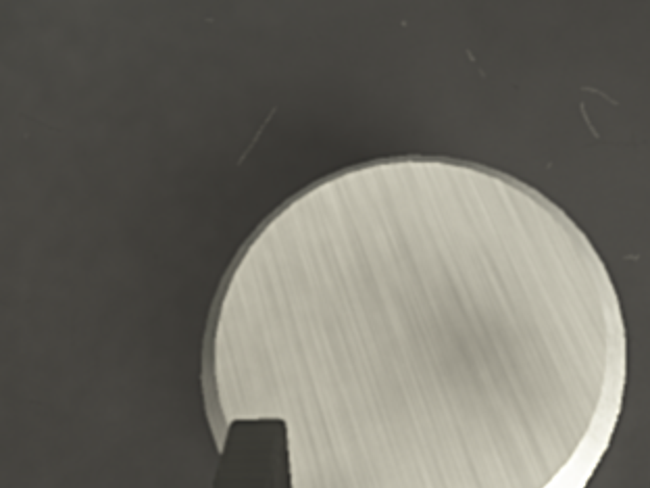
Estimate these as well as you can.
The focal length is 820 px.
### I'd like to know which is nearer the camera: the spot at pixel (573, 374) or the spot at pixel (184, 169). Use a full sentence.
In the comparison between the spot at pixel (573, 374) and the spot at pixel (184, 169), the closer to the camera is the spot at pixel (573, 374).

### How far is the spot at pixel (578, 326) away from the can @ (419, 361)? Use a full sentence.
The actual distance between the spot at pixel (578, 326) and the can @ (419, 361) is close to 3.1 cm.

### is the camera less than 30 cm away from the can @ (419, 361)
Reply YES or NO.
YES

### Tell me which of the spot at pixel (413, 259) and the spot at pixel (544, 105) sits nearer to the lens. Use a full sentence.
Of the two, the spot at pixel (413, 259) and the spot at pixel (544, 105), the one nearest the camera is the spot at pixel (413, 259).

